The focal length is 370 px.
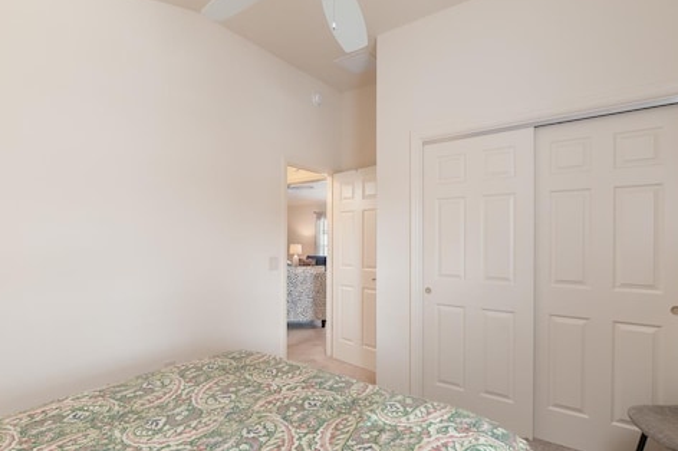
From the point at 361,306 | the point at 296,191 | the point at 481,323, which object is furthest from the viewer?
the point at 296,191

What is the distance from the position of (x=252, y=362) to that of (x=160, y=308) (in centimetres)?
96

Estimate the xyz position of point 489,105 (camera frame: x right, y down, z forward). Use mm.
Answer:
(912, -722, 2380)

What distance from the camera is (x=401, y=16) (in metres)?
2.61

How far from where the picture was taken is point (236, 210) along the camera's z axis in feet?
9.14

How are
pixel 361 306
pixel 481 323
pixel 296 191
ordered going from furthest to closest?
pixel 296 191, pixel 361 306, pixel 481 323

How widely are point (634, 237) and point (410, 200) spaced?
1240 millimetres

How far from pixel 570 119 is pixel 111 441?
8.51 feet

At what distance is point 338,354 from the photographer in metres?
3.69

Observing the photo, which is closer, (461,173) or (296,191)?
(461,173)

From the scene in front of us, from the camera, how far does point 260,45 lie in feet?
9.83

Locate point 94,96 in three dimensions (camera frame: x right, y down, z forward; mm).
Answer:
(-1395, -719, 2088)

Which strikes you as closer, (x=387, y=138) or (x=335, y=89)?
(x=387, y=138)

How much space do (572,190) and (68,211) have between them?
280 cm

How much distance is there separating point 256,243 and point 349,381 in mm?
1696

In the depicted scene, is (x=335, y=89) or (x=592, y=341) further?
(x=335, y=89)

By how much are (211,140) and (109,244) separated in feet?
3.29

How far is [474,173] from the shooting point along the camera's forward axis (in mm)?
2458

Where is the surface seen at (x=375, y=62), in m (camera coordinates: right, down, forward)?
(0.29, -1.34, 3.21)

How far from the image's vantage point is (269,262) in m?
3.01

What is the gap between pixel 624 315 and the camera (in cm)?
201

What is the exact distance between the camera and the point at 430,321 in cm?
255

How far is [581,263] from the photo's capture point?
2.14 metres
